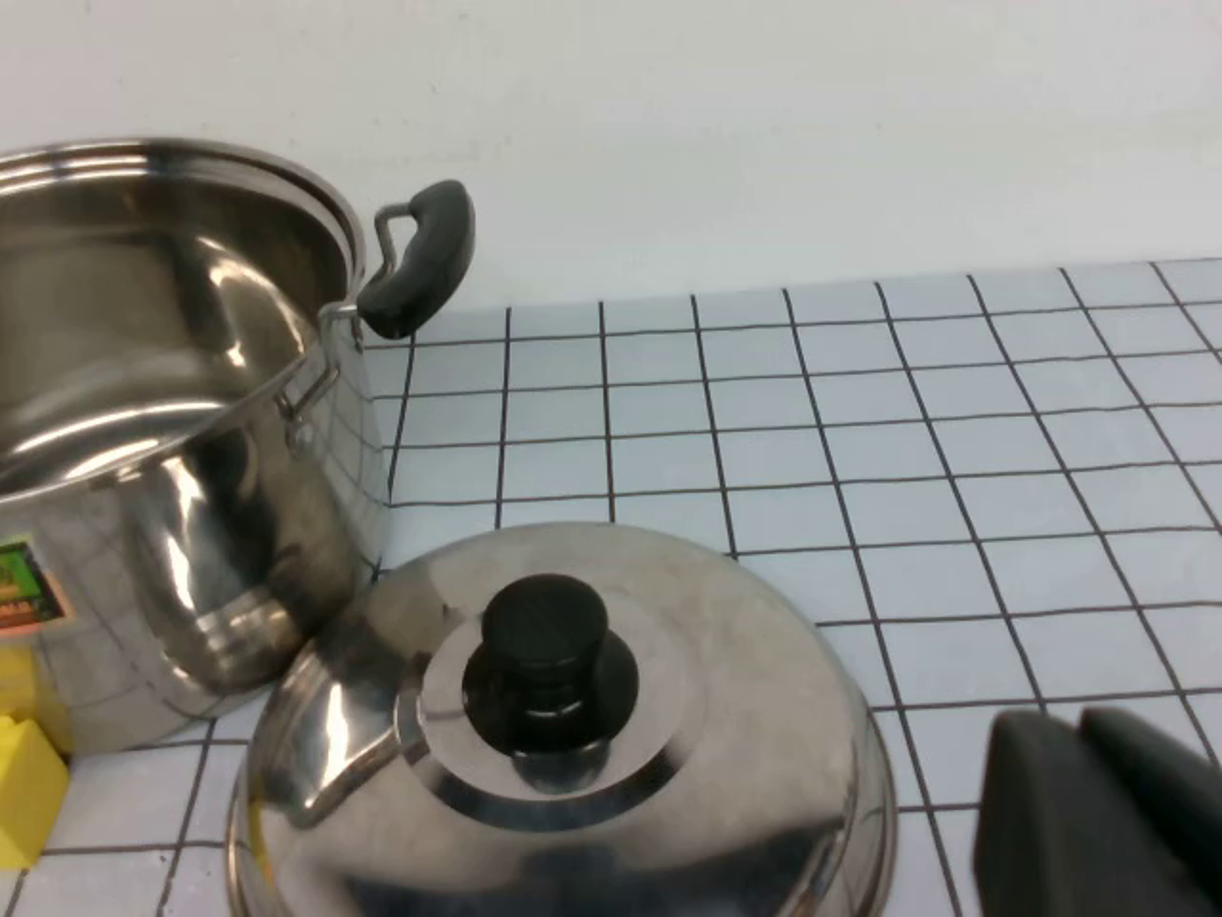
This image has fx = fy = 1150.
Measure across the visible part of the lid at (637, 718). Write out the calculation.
True span: about 20.4 cm
Opposite edges: (260, 720), (869, 718)
Span in pixels = sqrt((869 - 260)^2 + (720 - 718)^2) = 609 px
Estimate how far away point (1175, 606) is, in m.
0.45
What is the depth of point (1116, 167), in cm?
57.7
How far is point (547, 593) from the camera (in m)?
0.35
